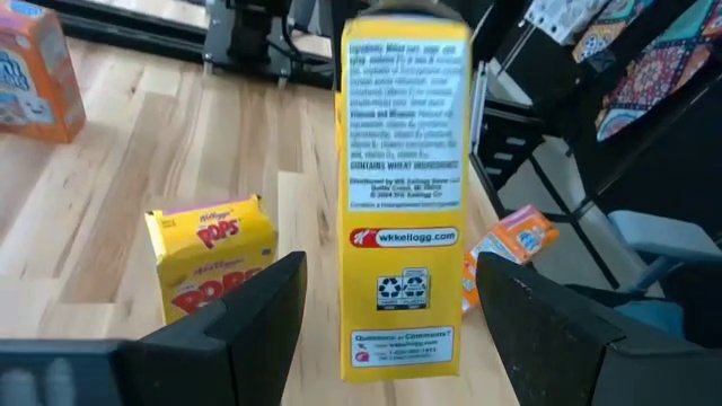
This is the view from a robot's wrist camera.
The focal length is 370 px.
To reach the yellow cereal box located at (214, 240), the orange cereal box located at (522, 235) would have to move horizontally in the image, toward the left.
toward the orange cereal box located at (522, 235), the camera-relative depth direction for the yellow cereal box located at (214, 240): farther
